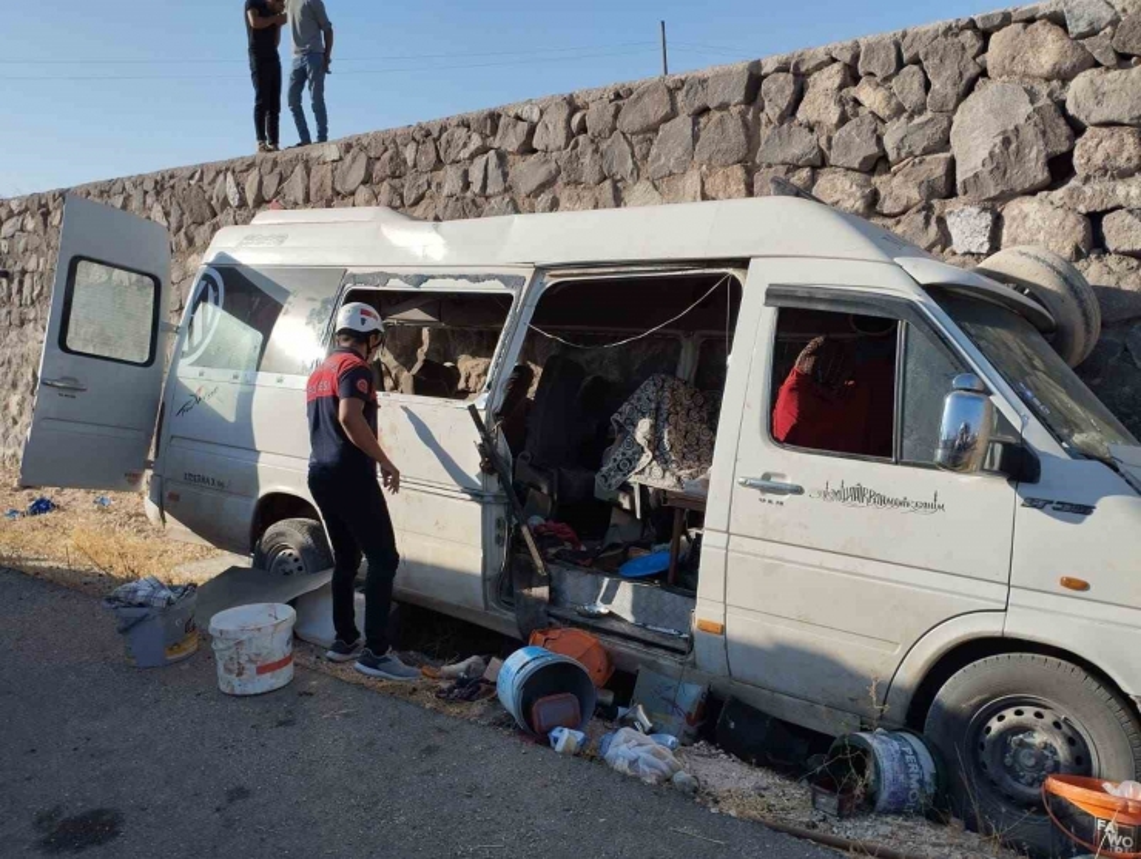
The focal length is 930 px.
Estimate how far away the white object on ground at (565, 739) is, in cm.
397.5
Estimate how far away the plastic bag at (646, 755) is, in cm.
383.0
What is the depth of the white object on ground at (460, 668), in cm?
486.7
